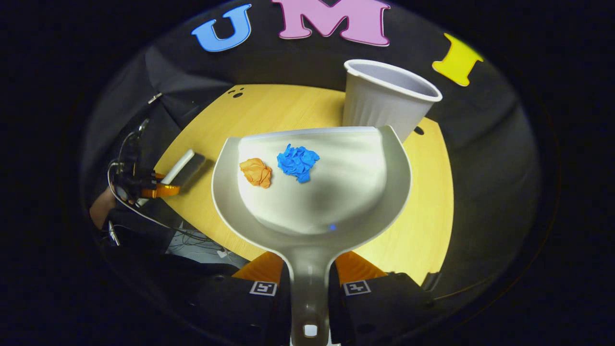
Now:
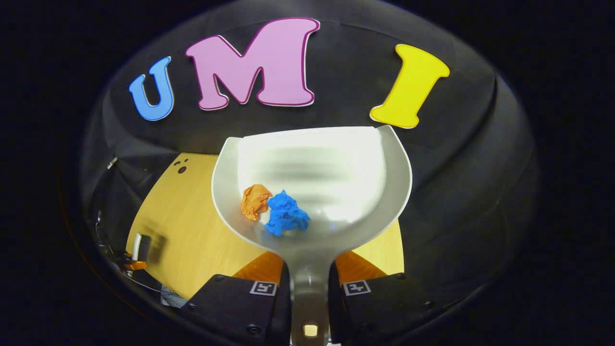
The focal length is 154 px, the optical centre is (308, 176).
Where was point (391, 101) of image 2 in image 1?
[447, 61]
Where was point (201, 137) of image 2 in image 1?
[267, 68]
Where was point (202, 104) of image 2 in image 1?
[282, 33]
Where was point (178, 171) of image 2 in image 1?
[234, 96]
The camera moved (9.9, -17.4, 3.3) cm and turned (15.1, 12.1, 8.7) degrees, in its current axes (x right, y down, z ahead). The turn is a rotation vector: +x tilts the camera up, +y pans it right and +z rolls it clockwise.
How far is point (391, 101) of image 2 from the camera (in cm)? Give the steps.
In image 1: (447, 61)
Lens distortion: too large to triangulate
Depth by eye ~ 30.2 cm
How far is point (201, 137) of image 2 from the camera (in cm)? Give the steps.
In image 1: (267, 68)
Lens distortion: too large to triangulate
Depth by eye ~ 51.4 cm
